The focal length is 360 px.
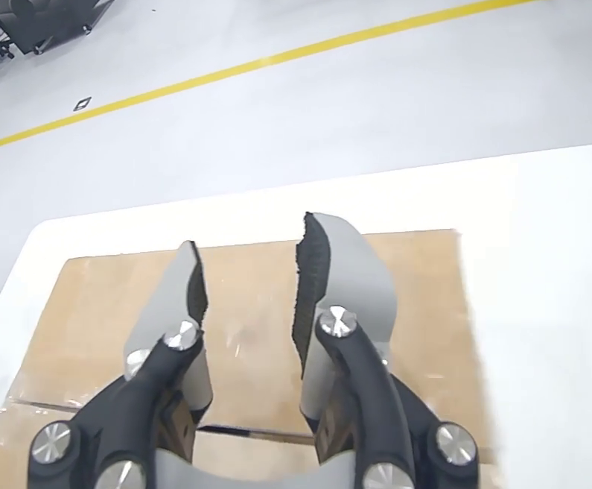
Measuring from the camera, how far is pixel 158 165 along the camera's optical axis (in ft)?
5.446

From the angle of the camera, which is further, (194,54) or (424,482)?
(194,54)

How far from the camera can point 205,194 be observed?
1464 mm

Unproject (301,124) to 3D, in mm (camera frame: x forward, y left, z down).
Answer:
(1541, -13, -517)

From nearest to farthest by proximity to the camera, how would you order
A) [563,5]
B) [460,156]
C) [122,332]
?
1. [122,332]
2. [460,156]
3. [563,5]

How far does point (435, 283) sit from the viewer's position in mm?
205

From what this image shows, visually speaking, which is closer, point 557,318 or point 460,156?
point 557,318

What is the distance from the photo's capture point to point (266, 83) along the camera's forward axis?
1.782m

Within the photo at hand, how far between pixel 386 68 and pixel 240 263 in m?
1.610

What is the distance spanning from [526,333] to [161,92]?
2.225 m

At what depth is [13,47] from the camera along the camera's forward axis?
3.389 meters

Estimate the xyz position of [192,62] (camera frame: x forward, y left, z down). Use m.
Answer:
(2.139, 0.656, -1.127)

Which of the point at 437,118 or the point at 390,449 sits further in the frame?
the point at 437,118

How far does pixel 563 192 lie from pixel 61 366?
49.4cm

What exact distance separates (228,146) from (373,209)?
1.295m

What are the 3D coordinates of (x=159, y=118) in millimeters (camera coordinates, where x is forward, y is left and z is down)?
(1884, 760, -691)

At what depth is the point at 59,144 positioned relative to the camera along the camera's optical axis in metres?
2.051

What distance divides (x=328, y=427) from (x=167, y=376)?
0.039 meters

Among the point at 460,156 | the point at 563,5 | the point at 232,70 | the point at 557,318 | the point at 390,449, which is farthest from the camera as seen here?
the point at 232,70

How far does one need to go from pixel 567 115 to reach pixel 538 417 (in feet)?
4.175

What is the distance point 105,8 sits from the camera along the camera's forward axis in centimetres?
332.0

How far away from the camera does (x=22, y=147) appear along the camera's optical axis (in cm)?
217.2

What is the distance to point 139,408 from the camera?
6.7cm
